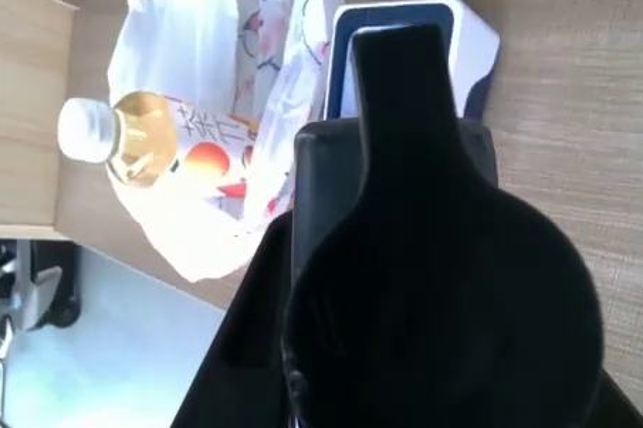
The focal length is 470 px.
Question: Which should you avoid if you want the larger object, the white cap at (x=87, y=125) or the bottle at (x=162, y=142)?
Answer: The white cap.

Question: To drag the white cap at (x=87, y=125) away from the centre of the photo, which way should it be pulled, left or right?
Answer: Left.

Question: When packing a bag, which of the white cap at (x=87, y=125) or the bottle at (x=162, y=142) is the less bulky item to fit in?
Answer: The white cap.

